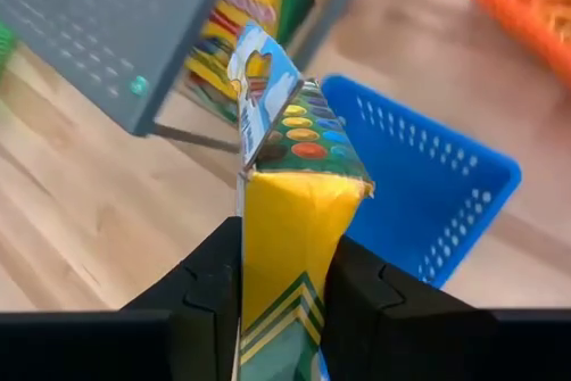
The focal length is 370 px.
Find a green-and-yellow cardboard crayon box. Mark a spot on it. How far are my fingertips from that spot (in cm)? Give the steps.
Where the fingertips would meet: pixel (280, 240), depth ≈ 10.9 cm
Green-and-yellow cardboard crayon box: pixel (294, 228), depth ≈ 7.1 cm
Ahead = object depth - fingertip depth = 7.1 - 10.9 = -3.8 cm
Right of the fingertips ≈ -0.1 cm
Down from the fingertips ≈ -0.9 cm
Straight-line distance = sqrt(ahead^2 + right^2 + down^2) = sqrt((-3.8)^2 + (-0.1)^2 + (-0.9)^2) = 3.9 cm
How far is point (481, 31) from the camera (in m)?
0.234
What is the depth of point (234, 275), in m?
0.076
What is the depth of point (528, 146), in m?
0.220
